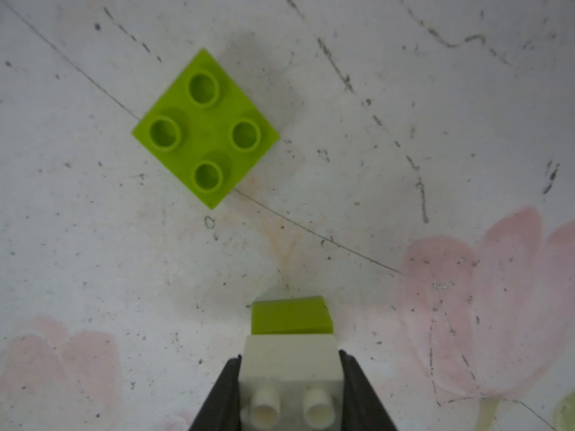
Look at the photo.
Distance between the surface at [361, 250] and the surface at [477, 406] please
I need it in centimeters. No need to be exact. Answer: 11 cm
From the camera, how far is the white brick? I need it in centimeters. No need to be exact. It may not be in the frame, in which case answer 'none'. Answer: 8 cm
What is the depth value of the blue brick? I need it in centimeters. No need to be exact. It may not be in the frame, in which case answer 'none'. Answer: none
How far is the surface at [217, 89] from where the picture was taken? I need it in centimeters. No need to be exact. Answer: 8 cm
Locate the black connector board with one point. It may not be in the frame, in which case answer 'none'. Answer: none
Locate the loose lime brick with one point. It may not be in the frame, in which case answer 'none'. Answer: [206, 128]
